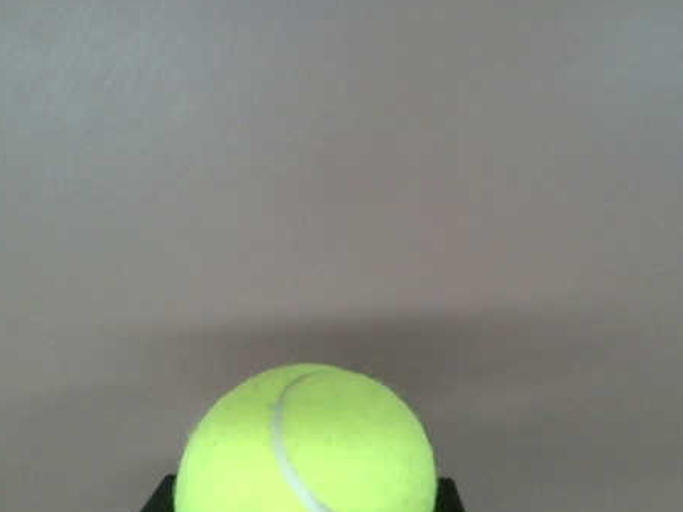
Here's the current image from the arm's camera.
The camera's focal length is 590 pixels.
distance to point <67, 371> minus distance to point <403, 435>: 111 mm
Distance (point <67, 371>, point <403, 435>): 170 mm
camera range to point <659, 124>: 293 mm
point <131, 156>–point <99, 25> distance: 51 mm
